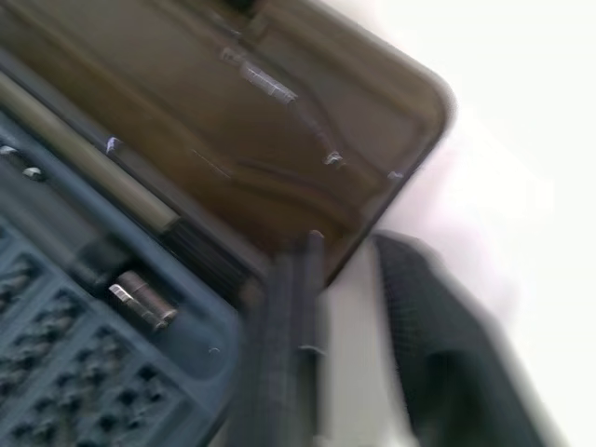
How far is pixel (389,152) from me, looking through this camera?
Approx. 10.3 cm.

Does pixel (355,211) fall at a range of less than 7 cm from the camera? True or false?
False.

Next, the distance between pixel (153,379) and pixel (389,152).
Approx. 8.9 cm.

